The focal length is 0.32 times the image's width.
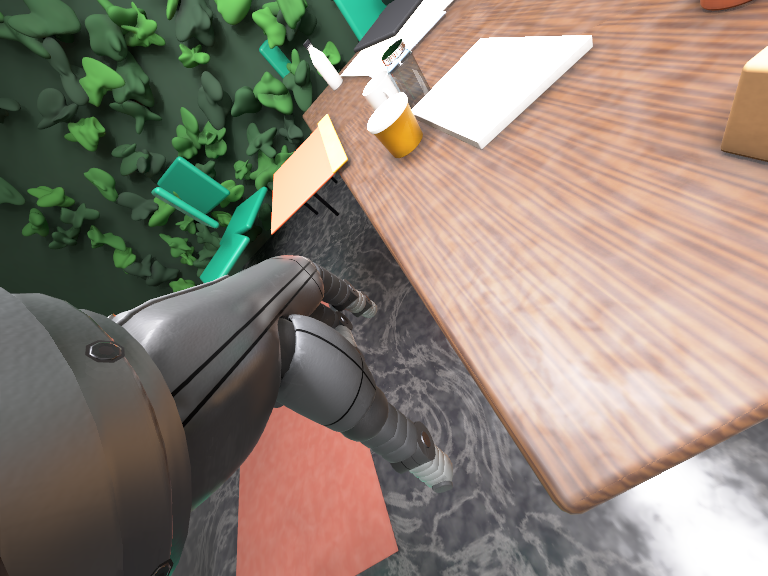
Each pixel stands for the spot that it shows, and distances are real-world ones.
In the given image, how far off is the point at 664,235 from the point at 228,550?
204.8 centimetres

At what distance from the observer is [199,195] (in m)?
2.29

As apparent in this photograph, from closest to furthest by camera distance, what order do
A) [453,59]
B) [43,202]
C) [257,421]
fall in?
[257,421], [453,59], [43,202]

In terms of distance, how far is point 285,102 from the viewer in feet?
7.06

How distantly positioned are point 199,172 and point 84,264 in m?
1.65

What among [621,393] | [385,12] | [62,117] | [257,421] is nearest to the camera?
[257,421]

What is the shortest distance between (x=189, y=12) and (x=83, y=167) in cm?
145.1

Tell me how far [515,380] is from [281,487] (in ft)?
4.97

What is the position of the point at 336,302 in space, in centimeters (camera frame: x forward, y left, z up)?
(14.3, 2.4, -0.7)

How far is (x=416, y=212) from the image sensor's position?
0.52 metres

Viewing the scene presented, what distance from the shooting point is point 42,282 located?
2589mm

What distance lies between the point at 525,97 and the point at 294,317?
0.56 meters

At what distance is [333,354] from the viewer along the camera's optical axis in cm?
7.8

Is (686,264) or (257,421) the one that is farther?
(686,264)

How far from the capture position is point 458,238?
43.0 cm

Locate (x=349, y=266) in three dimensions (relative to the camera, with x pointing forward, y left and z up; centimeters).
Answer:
(187.4, 23.4, 14.6)

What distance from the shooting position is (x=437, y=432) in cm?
103.4

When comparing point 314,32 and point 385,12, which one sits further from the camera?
point 314,32

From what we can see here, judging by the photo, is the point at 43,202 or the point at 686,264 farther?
the point at 43,202

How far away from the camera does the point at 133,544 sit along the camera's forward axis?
0.106 feet

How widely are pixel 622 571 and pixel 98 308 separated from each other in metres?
4.24

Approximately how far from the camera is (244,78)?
216.9 cm

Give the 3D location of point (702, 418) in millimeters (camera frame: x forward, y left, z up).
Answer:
(206, -237, -97)
